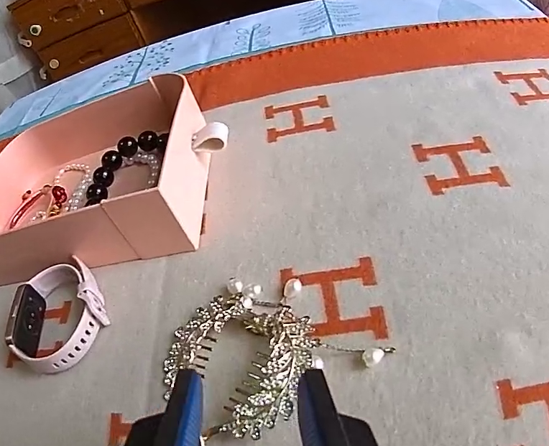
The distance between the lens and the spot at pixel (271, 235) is 0.235 m.
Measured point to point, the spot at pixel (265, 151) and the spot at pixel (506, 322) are 0.180 m apart.
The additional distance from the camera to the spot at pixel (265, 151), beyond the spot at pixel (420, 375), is 0.120 m.
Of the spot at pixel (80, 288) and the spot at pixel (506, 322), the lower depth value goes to the spot at pixel (506, 322).
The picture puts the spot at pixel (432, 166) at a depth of 0.239 m.
